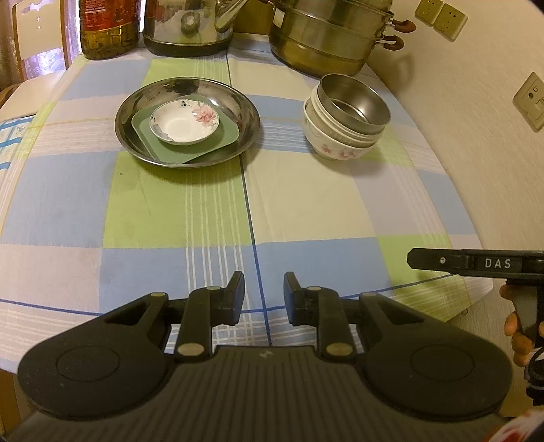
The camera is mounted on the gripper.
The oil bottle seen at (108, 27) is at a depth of 13.9 inches.
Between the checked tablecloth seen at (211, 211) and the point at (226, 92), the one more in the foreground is the checked tablecloth seen at (211, 211).
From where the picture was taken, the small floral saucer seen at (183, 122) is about 14.2 inches away.
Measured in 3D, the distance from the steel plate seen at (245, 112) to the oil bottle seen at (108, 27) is 15.7 inches.
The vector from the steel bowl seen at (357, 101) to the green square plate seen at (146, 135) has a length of 12.9 inches.
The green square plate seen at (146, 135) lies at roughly 12.8 inches from the camera.
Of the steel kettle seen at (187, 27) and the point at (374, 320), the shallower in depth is the point at (374, 320).
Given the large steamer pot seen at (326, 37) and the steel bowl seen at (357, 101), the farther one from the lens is the large steamer pot.
